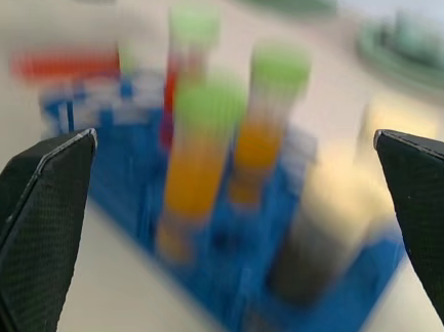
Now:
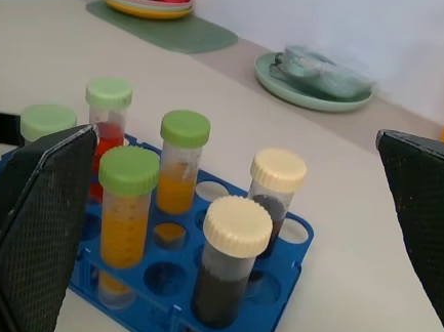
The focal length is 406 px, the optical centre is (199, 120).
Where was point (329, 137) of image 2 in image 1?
[442, 120]
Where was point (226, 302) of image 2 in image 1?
[307, 282]
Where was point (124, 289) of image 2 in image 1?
[186, 247]
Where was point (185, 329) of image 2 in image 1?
[248, 306]
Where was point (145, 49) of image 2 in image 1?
[236, 8]
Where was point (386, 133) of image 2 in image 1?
on the gripper
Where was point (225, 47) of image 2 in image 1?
[324, 16]
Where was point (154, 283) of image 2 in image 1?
[220, 245]
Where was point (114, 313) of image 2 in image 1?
[172, 271]
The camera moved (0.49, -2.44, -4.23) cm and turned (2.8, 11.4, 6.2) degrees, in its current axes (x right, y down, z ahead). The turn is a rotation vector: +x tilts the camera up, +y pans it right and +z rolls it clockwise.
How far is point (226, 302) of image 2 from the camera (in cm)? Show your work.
In image 1: (307, 282)
Lens distortion: small
Without the rotation = (307, 282) rotated by (-2.8, -11.4, -6.2) degrees = (243, 291)
Disparity in x = 243 - 226 = 17 px
Pixels from centre = 243 - 199 = 44 px
Depth = (focal length · move right - pixels from centre · move ahead) / disparity = (406 · 0.49 - 44 · (-4.23)) / 17 = (198.94 - (-186.12)) / 17 = 385.06 / 17 = 22.7 cm
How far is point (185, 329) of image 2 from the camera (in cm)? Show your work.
In image 1: (248, 306)
Lens distortion: small
Without the rotation = (248, 306) rotated by (-2.8, -11.4, -6.2) degrees = (188, 327)
Disparity in x = 188 - 185 = 3 px, too small to triangulate
Estimated depth ≈ 24.7 cm
